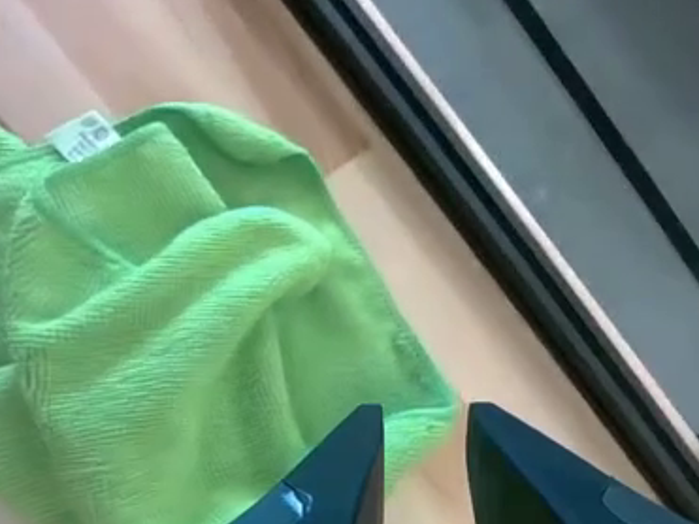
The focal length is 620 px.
<question>How far past the fingertips, in the pointing direction, is the green towel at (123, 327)? Answer in cm. Reply in plain English.</question>
<answer>About 8.7 cm, forward only.</answer>
<question>how far is the little white tag away from the gripper tips
Answer in cm. Reply in plain English.</question>
<answer>18.5 cm away.</answer>
<question>From the wrist camera, does the green towel show up left or right of the gripper? Reply in plain English.</question>
<answer>Should be left.</answer>
